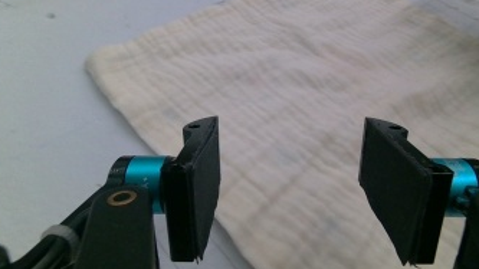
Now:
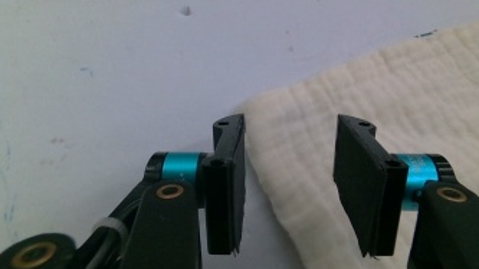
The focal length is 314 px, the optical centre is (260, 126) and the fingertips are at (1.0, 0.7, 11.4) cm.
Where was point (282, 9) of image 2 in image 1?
[122, 4]
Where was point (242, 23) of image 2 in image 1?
[92, 16]
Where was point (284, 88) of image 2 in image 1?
[118, 43]
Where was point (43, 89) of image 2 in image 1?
out of view
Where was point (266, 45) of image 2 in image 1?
[108, 24]
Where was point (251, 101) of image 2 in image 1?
[93, 52]
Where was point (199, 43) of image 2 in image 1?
[61, 32]
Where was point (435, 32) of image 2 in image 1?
[226, 0]
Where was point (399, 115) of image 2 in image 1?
[198, 46]
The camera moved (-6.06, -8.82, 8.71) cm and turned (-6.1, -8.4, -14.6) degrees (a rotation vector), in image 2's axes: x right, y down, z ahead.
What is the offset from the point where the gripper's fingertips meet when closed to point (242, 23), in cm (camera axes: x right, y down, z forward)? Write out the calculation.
Match in image 1: (92, 16)
Lens distortion: small
With the camera's turn undone = (92, 16) rotated by (6.1, 8.4, 14.6) degrees = (176, -48)
Disparity in y = -48 - 23 = -71 px
Pixels from centre = -48 - 126 = -174 px
Depth = (focal length · move down - pixels from centre · move ahead) / disparity = (314 · (-8.82) - (-174) · 8.71) / (-71) = (-2769.48 - (-1515.54)) / (-71) = -1253.94 / (-71) = 17.7 cm
Right of the camera = (x - centre x) · depth / focal length = (242 - 260) · 17.7 / 314 = -1.0 cm
Down from the camera = (y - centre y) · depth / focal length = (23 - 126) · 17.7 / 314 = -5.8 cm
Offset = (right, down, depth) - fingertips = (-1.0, -5.8, 17.7) - (1.0, 0.7, 11.4) = (-2.0, -6.5, 6.3) cm
Would the fingertips close on that exact spot? no
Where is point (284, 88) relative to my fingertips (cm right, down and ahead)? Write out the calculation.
Match in image 1: (118, 43)
Lens distortion: small
With the camera's turn undone = (118, 43) rotated by (6.1, 8.4, 14.6) degrees = (194, -16)
Disparity in y = -16 - 88 = -104 px
Pixels from centre = -16 - 126 = -142 px
Depth = (focal length · move down - pixels from centre · move ahead) / disparity = (314 · (-8.82) - (-142) · 8.71) / (-104) = (-2769.48 - (-1236.82)) / (-104) = -1532.66 / (-104) = 14.7 cm
Right of the camera = (x - centre x) · depth / focal length = (284 - 260) · 14.7 / 314 = 1.1 cm
Down from the camera = (y - centre y) · depth / focal length = (88 - 126) · 14.7 / 314 = -1.8 cm
Offset = (right, down, depth) - fingertips = (1.1, -1.8, 14.7) - (1.0, 0.7, 11.4) = (0.1, -2.5, 3.3) cm
Would the fingertips close on that exact spot? no
